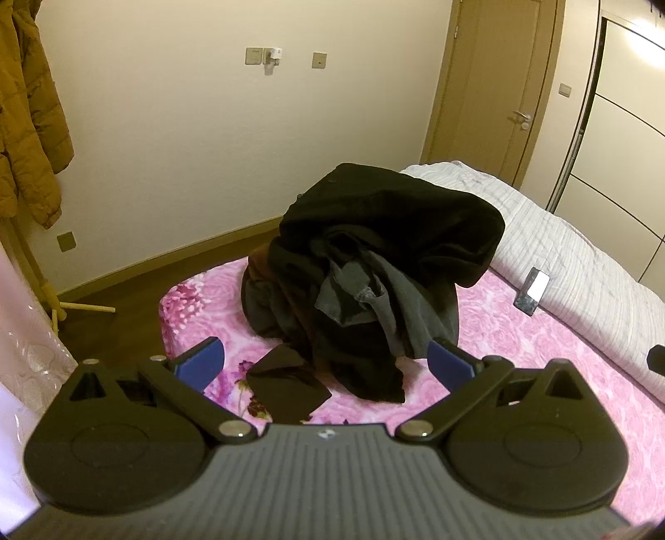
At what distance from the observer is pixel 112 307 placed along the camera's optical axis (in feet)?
4.558

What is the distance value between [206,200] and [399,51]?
1783 millimetres

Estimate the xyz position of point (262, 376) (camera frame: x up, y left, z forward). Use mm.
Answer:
(-215, 135, 568)

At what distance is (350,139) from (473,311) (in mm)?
1694

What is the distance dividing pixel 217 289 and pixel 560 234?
4.278ft

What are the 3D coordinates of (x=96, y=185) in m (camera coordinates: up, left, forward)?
(0.391, 1.120, 1.125)

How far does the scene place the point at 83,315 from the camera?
4.243 ft

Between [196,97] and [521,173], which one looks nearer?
[196,97]

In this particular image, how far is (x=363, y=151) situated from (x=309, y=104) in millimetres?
704

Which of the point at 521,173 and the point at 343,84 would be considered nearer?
the point at 343,84

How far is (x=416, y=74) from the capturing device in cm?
218.2

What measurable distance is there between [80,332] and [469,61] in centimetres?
349.6

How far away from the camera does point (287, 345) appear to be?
0.589 meters

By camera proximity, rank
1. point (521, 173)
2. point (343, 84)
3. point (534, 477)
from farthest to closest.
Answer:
point (521, 173) > point (343, 84) > point (534, 477)

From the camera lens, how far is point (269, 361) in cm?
56.7

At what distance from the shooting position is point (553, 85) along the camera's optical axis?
1.629 metres

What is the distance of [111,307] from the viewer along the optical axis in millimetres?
1388

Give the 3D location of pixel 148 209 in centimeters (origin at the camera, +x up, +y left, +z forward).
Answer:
(30.6, 97.0, 141.1)

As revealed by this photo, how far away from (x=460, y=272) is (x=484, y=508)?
509 mm

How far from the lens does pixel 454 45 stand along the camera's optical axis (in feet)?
7.062

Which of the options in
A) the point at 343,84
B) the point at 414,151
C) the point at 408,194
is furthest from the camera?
the point at 414,151

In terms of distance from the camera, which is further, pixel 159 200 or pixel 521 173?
pixel 521 173

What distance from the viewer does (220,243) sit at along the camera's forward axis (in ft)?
6.174
